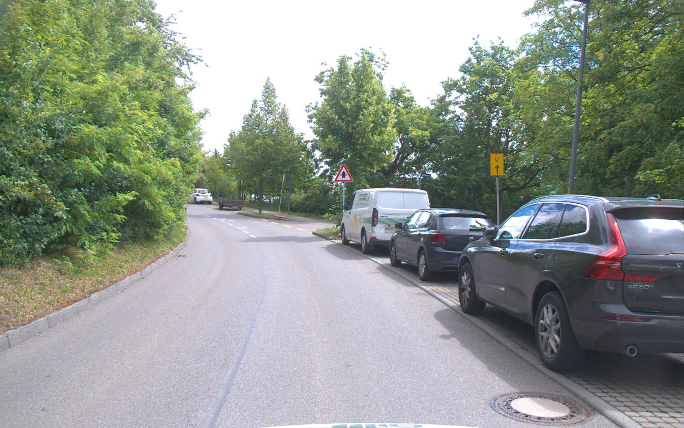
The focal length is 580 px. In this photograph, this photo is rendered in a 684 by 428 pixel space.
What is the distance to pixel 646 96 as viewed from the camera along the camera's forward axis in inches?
426

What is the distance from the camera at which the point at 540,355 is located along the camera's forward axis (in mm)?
6021

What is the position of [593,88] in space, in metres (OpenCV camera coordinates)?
(5.79, -2.74, 13.54)

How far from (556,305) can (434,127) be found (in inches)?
1478

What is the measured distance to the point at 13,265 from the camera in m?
8.16

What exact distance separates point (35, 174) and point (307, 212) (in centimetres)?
3750

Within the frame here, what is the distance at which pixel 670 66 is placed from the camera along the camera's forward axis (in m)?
10.0

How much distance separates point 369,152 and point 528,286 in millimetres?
20438

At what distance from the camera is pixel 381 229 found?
16.7m

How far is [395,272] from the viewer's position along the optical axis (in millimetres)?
13366

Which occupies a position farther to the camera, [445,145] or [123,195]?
[445,145]

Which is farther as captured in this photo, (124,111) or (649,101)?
(124,111)

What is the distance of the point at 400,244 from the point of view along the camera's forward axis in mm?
14247

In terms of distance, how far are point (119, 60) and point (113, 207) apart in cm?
370

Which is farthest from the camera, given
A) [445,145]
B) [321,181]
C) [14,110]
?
[321,181]

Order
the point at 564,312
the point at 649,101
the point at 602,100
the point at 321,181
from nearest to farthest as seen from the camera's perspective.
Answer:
the point at 564,312, the point at 649,101, the point at 602,100, the point at 321,181

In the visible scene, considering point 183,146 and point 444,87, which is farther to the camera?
point 444,87

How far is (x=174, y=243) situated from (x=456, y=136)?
1024 inches

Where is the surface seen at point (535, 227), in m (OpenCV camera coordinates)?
(2.12, 0.18, 6.47)

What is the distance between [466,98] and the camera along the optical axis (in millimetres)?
44264

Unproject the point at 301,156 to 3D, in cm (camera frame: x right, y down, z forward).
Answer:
(-349, -386, 4321)

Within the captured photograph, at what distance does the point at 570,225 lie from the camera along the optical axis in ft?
18.5

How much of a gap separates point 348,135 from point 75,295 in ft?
60.4
